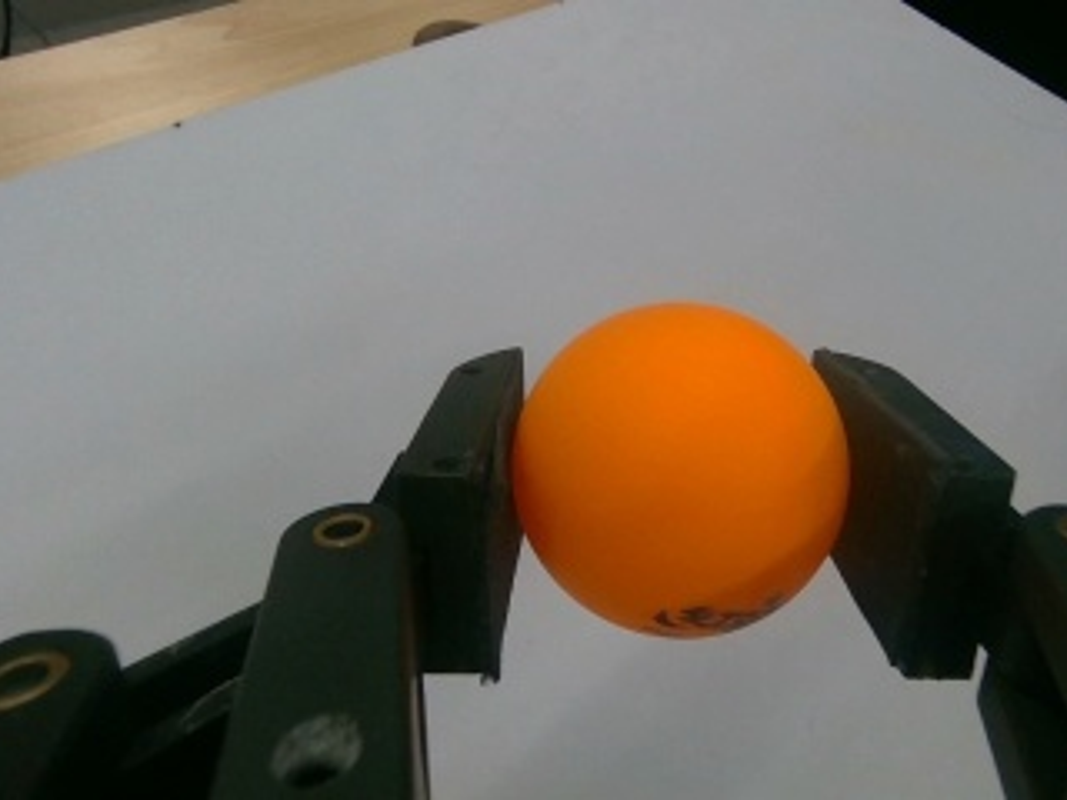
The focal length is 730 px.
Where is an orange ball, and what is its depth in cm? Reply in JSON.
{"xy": [678, 465], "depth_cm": 7.9}
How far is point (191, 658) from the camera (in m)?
0.067
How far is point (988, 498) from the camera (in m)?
0.073
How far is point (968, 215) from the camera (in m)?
0.330
